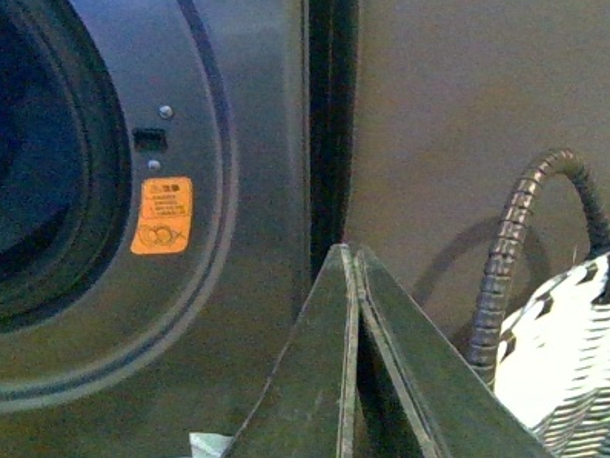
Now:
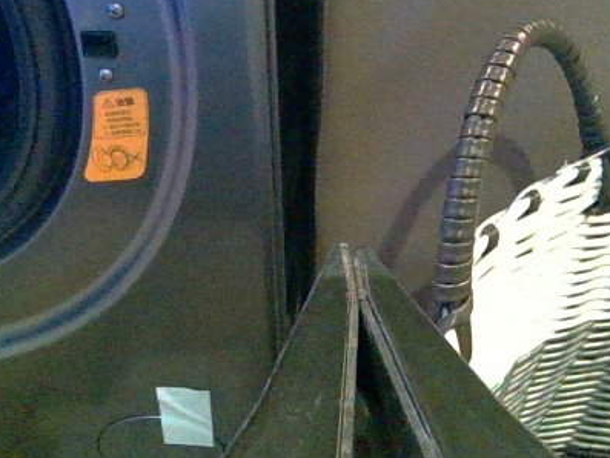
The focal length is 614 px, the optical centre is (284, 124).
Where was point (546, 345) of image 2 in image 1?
[556, 411]
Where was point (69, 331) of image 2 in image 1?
[112, 381]
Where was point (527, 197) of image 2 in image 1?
[541, 300]
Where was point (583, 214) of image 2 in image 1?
[590, 304]
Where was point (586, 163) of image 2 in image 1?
[593, 264]
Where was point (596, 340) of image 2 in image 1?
[602, 404]
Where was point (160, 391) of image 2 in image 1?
[194, 436]
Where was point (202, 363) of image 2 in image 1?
[234, 412]
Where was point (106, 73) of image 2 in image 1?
[155, 163]
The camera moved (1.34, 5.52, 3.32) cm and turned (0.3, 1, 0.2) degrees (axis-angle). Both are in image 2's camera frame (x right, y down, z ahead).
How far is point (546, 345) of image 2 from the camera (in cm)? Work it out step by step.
In image 1: (556, 411)
Lens distortion: small
Without the rotation = (556, 411) rotated by (-0.3, -1, -0.2) degrees = (545, 412)
Parallax in y = 412 − 345 = 67 px
Pixels from centre = 412 − 124 = 288 px
Depth = (focal length × move down − pixels from centre × move ahead) ÷ parallax = (614 × 5.52 − 288 × 3.32) ÷ 67 = (3389.28 − 956.16) ÷ 67 = 2433.12 ÷ 67 = 36.3 cm
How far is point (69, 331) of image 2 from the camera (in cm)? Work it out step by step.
In image 1: (112, 381)
Lens distortion: small
Without the rotation = (112, 381) rotated by (-0.3, -1, -0.2) degrees = (101, 387)
Parallax in y = 387 − 331 = 56 px
Pixels from centre = 387 − 124 = 263 px
Depth = (focal length × move down − pixels from centre × move ahead) ÷ parallax = (614 × 5.52 − 263 × 3.32) ÷ 56 = (3389.28 − 873.16) ÷ 56 = 2516.12 ÷ 56 = 44.9 cm
